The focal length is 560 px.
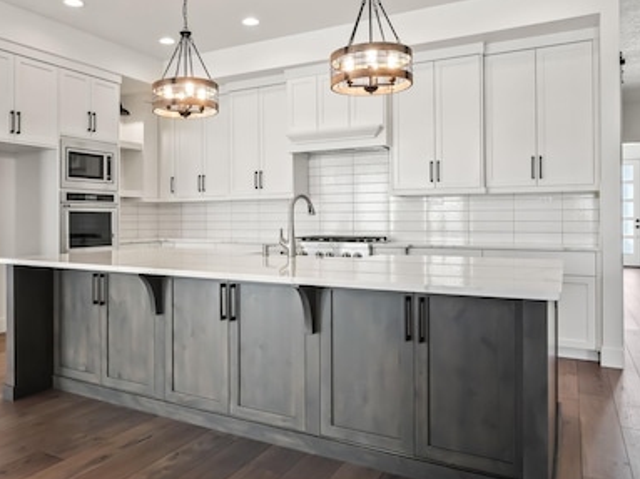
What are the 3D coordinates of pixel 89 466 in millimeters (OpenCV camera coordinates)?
(-1037, 1016, 2448)

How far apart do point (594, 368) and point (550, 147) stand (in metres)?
1.72

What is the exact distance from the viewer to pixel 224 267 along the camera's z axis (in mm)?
2703

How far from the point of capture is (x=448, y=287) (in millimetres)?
2084

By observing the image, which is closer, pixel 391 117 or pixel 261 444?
pixel 261 444

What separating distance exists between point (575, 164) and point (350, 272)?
117 inches

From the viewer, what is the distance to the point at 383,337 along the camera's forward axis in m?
2.47

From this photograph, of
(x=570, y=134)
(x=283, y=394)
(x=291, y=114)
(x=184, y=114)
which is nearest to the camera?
(x=283, y=394)

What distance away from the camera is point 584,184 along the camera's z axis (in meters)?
4.60

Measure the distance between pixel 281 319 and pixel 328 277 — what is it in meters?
0.48

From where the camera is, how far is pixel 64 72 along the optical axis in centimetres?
493

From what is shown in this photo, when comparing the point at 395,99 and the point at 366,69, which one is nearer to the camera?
the point at 366,69

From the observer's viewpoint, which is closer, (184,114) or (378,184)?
(184,114)

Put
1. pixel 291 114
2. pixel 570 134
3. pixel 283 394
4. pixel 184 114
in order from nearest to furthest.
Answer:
pixel 283 394 < pixel 184 114 < pixel 570 134 < pixel 291 114

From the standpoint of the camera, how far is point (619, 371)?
4.31 m

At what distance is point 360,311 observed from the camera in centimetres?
252

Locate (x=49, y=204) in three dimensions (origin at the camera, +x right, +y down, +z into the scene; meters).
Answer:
(-2.53, -0.33, 4.95)

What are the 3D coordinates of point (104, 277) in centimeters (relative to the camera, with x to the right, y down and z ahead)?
(-129, 23, 321)

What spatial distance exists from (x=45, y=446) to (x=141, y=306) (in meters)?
0.84

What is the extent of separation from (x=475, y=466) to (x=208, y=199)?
453cm

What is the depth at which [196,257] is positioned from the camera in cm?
325

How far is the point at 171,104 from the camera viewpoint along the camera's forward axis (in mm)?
3379

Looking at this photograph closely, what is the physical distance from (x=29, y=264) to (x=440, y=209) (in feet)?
11.9
